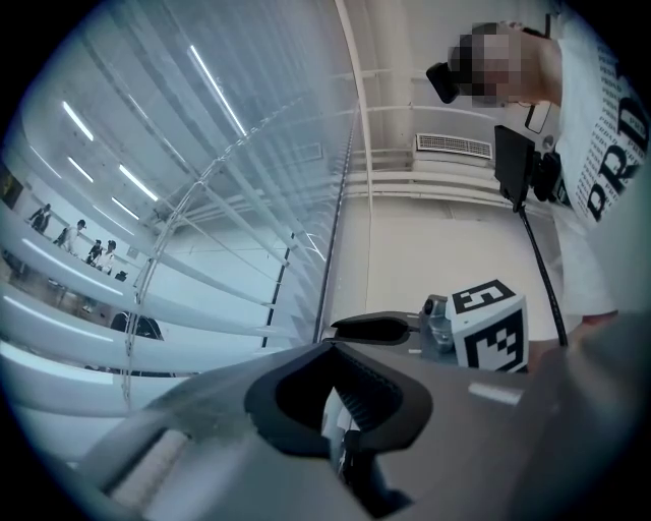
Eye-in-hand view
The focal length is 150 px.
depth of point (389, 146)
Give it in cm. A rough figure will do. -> 132 cm
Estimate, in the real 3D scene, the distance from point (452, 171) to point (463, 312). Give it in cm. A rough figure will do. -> 194 cm
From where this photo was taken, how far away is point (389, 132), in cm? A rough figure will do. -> 121 cm
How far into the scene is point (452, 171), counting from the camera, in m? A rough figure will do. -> 1.23 m
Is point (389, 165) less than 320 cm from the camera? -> Yes
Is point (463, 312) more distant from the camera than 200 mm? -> No
